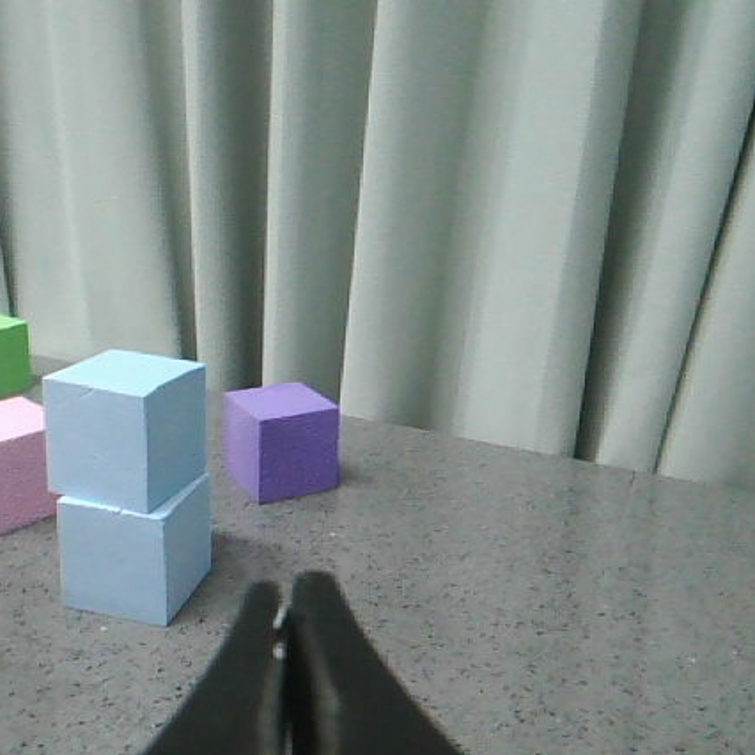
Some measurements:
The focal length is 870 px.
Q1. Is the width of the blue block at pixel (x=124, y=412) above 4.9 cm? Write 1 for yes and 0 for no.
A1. 1

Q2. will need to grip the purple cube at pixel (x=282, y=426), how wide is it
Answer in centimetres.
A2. Just about 7.9 cm.

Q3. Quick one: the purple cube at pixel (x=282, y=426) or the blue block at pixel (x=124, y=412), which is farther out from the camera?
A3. It would be the purple cube.

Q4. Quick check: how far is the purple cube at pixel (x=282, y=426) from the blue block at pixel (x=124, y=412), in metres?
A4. About 0.168 m, straight-line.

